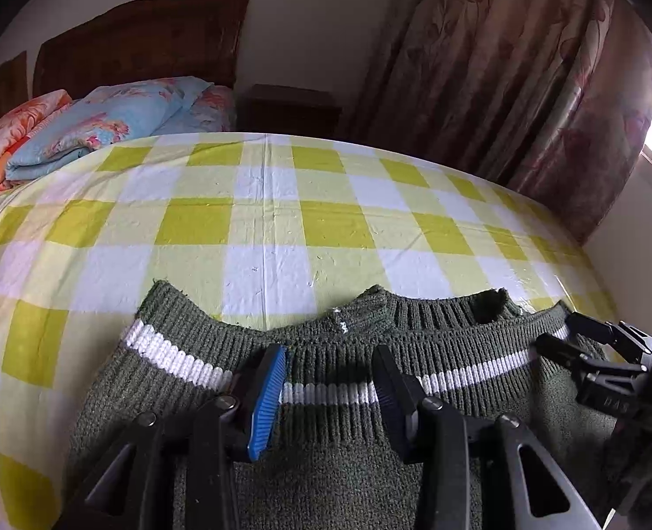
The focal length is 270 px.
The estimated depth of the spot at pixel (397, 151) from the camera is 1006 mm.
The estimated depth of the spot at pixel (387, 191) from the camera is 273 mm.
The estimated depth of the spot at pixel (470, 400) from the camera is 117 mm.
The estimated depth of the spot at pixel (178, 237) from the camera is 173 mm.
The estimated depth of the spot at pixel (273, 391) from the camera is 89 mm.
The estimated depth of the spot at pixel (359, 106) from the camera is 1338 mm.
